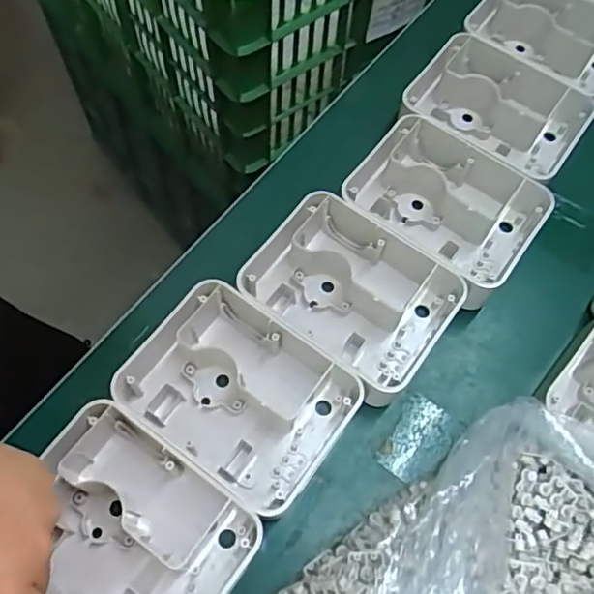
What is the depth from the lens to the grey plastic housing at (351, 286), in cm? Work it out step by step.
Edge pixels: (281, 223), (429, 353)
Physical size across the view ≈ 13.3 cm
Apparent size = √((429 − 281)² + (353 − 223)²) = 197 px
Focal length ≈ 600 px
Depth = focal length × physical size / apparent size = 600 × 13.3 / 197 = 40.5 cm
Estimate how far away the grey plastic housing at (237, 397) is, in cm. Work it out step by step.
Edge pixels: (158, 327), (325, 458)
Physical size across the view ≈ 13.2 cm
Apparent size = √((325 − 158)² + (458 − 327)²) = 212 px
Depth = focal length × physical size / apparent size = 600 × 13.2 / 212 = 37.4 cm
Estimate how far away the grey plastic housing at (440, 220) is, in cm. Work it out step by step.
Edge pixels: (381, 139), (519, 260)
Physical size across the view ≈ 13.4 cm
Apparent size = √((519 − 381)² + (260 − 139)²) = 184 px
Depth = focal length × physical size / apparent size = 600 × 13.4 / 184 = 43.7 cm
